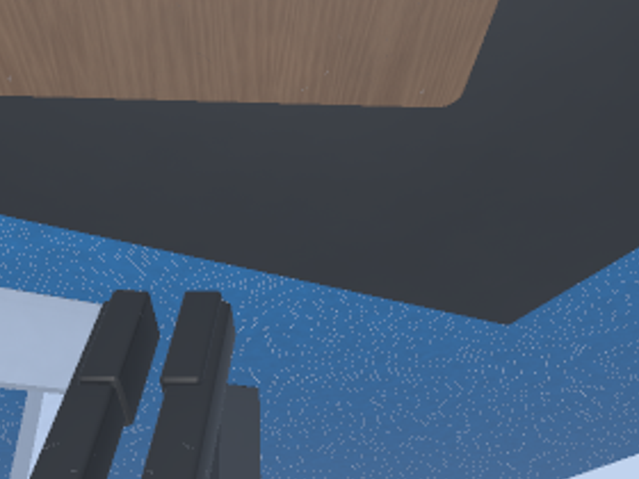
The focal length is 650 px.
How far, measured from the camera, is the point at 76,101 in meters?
0.335

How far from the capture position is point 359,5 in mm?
294

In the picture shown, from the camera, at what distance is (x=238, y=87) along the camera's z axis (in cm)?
33.4

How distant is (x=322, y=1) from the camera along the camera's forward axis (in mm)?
291
